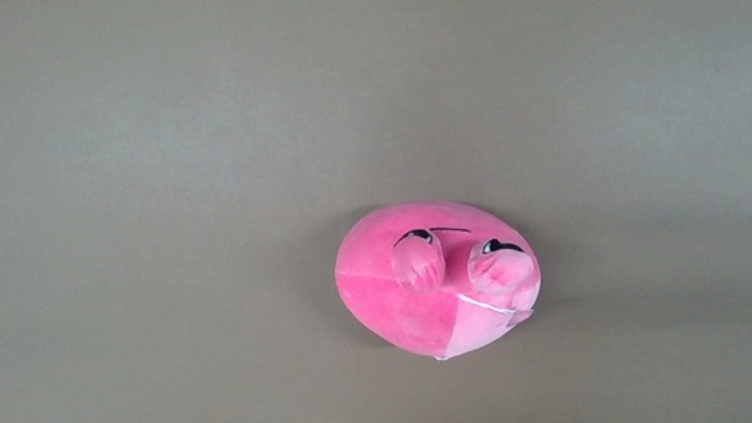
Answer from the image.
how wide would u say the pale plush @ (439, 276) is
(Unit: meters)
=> The pale plush @ (439, 276): about 0.180 m.
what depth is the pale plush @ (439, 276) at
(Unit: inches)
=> Its depth is about 16.6 in.
